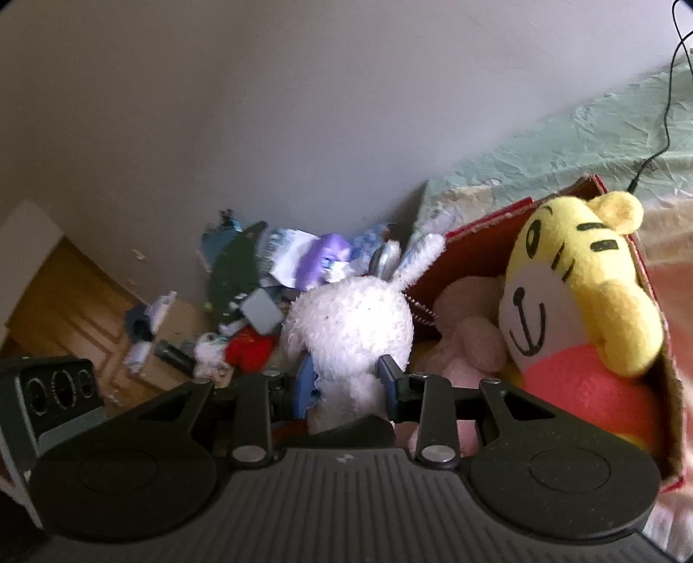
Roughly how far is the purple tissue pack at pixel column 323, row 260 from the yellow tiger plush at pixel column 576, row 282 in the actual scene (cm)? Digits only. Answer: 55.5
What is the depth value of the red box at pixel column 477, row 243 (cm)? Digits only. Answer: 22.5
In this picture, how far from the camera is the spot at pixel column 179, row 144 (cm)? Digits only. Answer: 76.4
Pick the farther one: the pink plush at pixel column 468, row 347 or the spot at pixel column 216, row 252. Answer: spot at pixel column 216, row 252
how far is the pink plush at pixel column 468, row 347 from the red box at pixel column 477, row 243 in real life
Answer in cm. Digits only. Answer: 7.9
Compute the depth of the yellow tiger plush at pixel column 576, row 282 in camera coordinates. Answer in cm. Digits only. Answer: 11.4
Estimate the camera's range to the purple tissue pack at pixel column 323, row 260. Answer in cm. Digits only. Answer: 64.8
